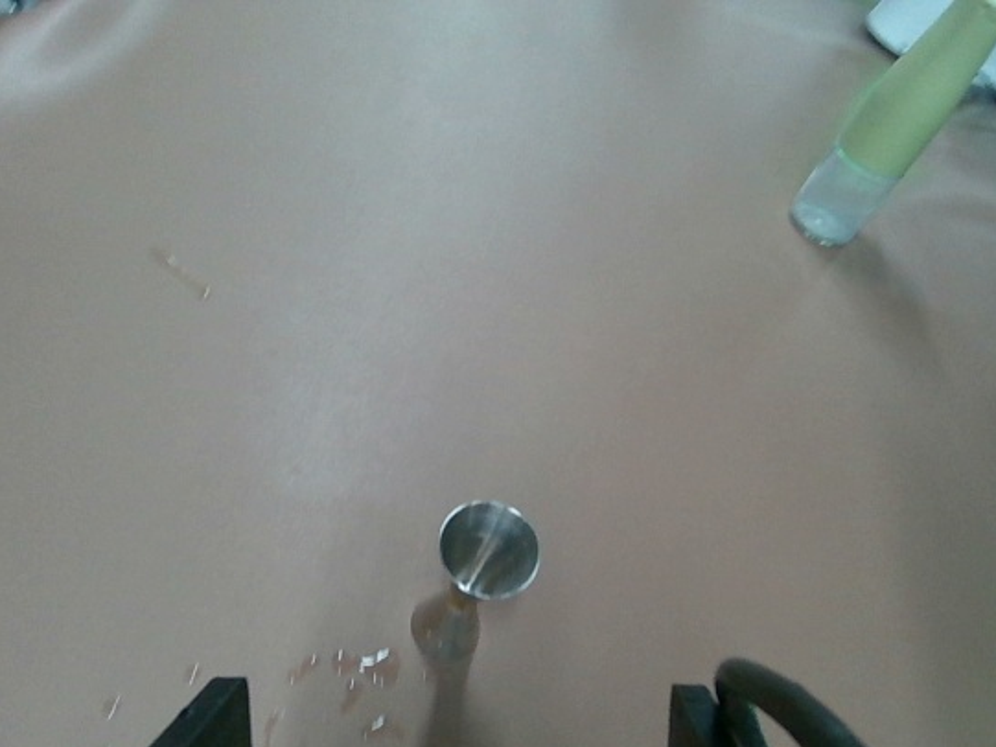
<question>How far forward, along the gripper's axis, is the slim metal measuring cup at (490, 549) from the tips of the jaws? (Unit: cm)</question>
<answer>17.8 cm</answer>
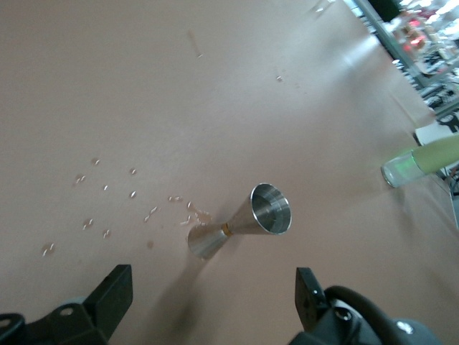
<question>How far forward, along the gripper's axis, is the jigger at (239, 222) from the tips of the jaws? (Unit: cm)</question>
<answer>10.8 cm</answer>
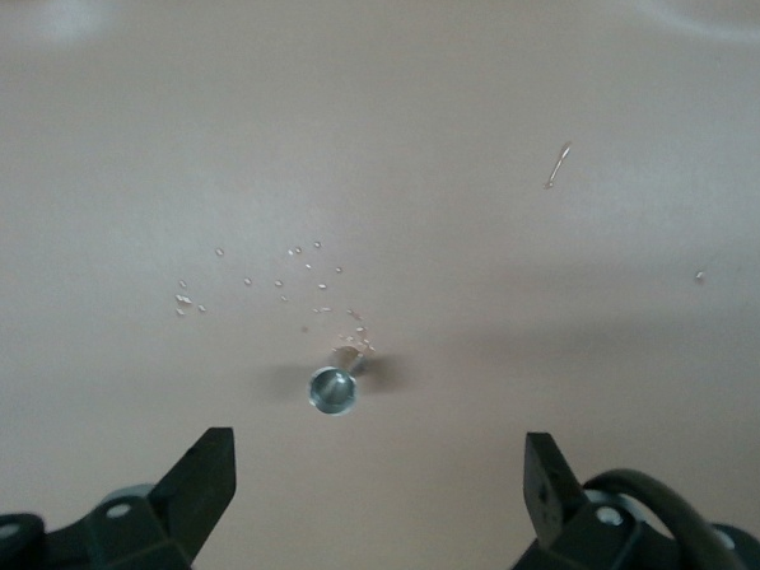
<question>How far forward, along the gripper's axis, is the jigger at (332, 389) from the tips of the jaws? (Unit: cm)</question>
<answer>33.6 cm</answer>
